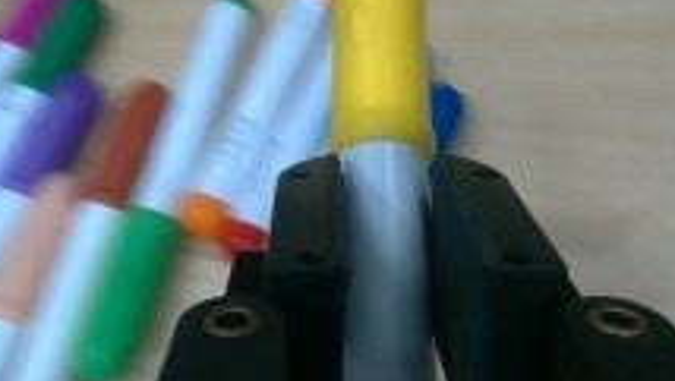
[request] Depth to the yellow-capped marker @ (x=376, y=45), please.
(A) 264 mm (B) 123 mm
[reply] (B)
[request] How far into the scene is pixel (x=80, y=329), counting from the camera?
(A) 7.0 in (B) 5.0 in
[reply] (A)
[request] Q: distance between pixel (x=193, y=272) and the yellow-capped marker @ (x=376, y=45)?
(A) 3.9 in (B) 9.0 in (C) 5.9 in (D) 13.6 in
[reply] (A)
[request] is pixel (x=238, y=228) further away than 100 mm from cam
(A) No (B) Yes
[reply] (B)
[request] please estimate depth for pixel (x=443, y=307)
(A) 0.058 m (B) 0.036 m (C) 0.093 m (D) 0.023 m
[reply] (C)
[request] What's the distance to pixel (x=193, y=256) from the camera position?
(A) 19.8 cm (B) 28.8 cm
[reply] (A)
